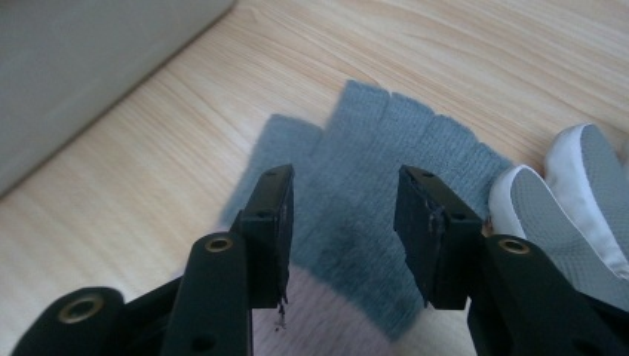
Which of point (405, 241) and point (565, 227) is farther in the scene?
point (565, 227)

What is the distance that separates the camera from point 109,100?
0.17m

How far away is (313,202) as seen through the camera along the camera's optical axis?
0.461 ft

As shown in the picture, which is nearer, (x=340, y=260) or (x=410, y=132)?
(x=340, y=260)

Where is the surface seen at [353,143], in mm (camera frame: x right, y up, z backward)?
(19, 17, -157)

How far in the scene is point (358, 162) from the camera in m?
0.15

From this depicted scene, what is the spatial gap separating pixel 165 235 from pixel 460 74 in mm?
179

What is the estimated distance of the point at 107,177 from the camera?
0.16 metres

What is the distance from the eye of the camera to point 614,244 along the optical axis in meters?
0.12

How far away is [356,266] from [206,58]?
5.81 inches

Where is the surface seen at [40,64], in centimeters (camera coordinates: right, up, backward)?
(-11.1, 4.6, -13.0)

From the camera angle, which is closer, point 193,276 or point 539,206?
point 193,276

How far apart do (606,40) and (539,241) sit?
165mm

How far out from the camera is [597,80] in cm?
18.4

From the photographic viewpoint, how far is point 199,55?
19.3cm

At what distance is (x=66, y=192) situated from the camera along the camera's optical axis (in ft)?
0.50

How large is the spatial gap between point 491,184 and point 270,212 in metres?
0.12
